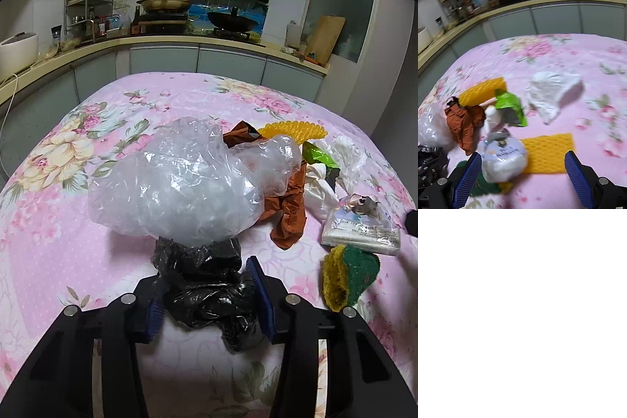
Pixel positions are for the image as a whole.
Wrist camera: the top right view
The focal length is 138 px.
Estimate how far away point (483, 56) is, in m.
0.391
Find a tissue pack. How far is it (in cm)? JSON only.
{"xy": [504, 160], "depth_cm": 13.1}
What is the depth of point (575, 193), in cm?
13.0
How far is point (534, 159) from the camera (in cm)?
15.8
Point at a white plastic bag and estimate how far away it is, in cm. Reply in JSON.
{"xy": [551, 95], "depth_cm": 19.7}
